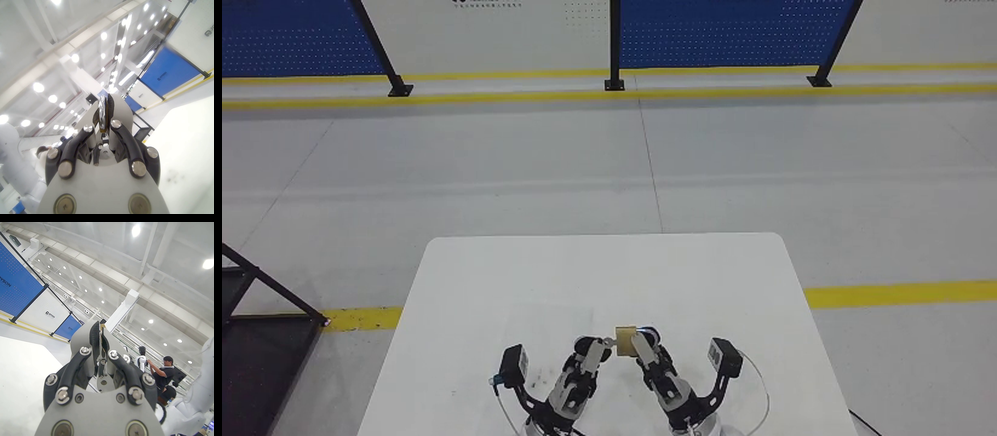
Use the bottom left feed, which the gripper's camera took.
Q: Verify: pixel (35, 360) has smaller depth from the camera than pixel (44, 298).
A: Yes
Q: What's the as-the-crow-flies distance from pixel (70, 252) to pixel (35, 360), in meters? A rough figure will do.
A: 9.4
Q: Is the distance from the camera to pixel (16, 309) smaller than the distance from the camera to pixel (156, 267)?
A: Yes
